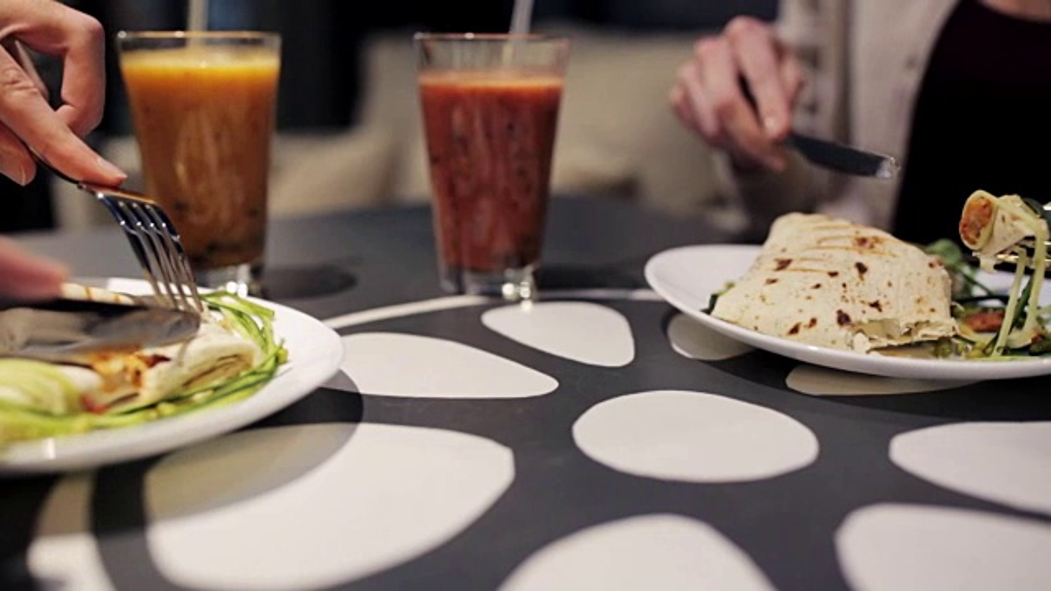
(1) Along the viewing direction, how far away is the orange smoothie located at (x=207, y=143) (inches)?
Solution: 34.9 inches
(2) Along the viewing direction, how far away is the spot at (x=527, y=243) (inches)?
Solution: 35.7 inches
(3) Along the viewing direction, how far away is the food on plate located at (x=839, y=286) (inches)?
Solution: 29.3 inches
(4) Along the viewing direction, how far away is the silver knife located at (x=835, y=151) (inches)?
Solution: 34.4 inches
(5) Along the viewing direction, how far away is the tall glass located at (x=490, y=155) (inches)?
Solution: 35.0 inches
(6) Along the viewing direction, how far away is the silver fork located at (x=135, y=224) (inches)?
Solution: 29.7 inches
